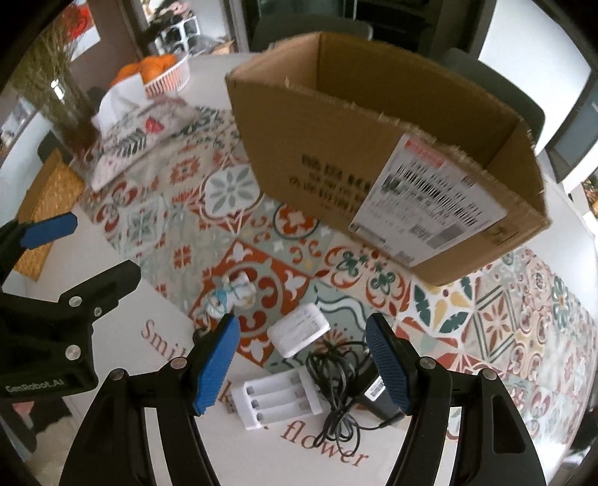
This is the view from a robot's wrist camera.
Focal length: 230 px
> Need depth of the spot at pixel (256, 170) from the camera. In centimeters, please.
21.9 cm
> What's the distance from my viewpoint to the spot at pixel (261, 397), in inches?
7.1 in
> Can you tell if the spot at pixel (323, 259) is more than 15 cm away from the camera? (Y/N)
Y
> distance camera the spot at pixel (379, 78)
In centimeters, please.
18.2 cm
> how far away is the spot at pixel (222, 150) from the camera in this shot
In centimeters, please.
29.4 cm
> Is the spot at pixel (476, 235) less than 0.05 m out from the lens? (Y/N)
N
